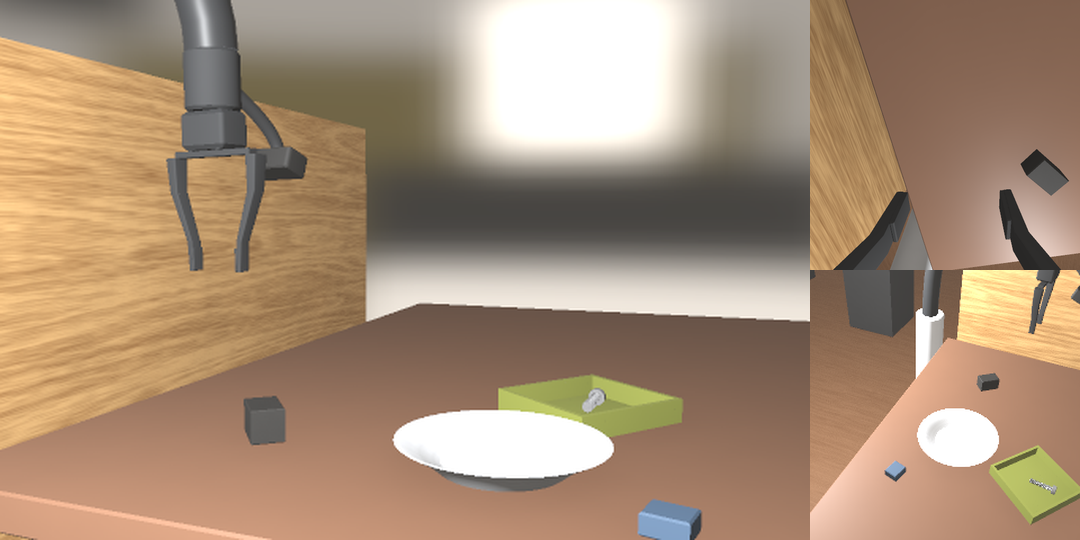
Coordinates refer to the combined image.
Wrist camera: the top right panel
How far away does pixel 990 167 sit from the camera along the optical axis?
0.830 feet

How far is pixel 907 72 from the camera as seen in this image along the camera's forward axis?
0.725 ft

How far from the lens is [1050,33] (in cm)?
18.9

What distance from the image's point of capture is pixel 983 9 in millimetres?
190

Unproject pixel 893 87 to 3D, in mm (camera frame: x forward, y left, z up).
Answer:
(229, 56, 53)

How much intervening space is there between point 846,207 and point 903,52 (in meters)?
0.27

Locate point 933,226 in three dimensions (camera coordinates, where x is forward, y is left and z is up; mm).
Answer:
(297, 14, -134)

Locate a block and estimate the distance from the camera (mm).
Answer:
(1044, 172), 216 mm

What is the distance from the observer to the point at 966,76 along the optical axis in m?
0.21

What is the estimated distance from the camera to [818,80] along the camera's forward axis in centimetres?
33.5

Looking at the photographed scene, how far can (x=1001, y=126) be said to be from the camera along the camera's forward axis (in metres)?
0.23

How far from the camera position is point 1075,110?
0.21 metres
